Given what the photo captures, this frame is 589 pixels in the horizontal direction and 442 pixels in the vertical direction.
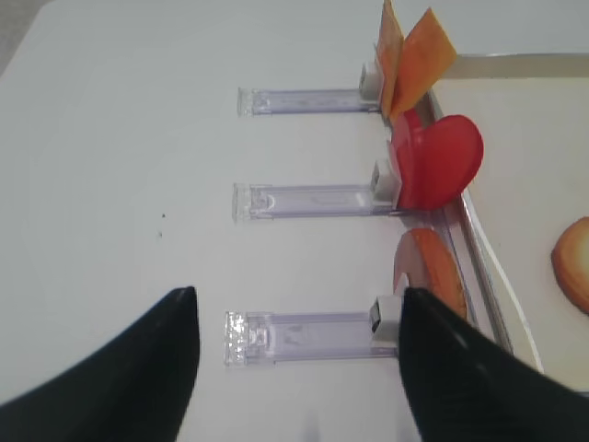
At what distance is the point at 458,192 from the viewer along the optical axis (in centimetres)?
36.2

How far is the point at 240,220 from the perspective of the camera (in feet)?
1.316

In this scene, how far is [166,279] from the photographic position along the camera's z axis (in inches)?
14.37

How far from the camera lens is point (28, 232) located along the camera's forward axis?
1.289ft

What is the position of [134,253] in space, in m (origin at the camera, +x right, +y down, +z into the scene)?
(-0.135, 0.044, 0.380)

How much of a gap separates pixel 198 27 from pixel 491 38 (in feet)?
1.234

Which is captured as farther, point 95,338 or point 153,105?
point 153,105

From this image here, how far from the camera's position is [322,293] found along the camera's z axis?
0.359m

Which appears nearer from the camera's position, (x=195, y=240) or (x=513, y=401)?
(x=513, y=401)

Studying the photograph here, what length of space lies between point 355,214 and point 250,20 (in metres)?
0.337

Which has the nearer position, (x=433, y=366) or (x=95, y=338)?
(x=433, y=366)

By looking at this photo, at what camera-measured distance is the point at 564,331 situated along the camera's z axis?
342 mm

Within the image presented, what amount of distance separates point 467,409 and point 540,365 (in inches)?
11.86

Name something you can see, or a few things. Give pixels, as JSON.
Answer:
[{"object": "clear holder", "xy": [304, 334]}]

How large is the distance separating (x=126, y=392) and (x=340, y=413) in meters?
0.263

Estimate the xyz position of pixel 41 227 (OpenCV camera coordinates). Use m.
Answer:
(-0.221, 0.024, 0.396)

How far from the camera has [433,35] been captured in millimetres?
432

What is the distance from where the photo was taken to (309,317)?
34.6 centimetres
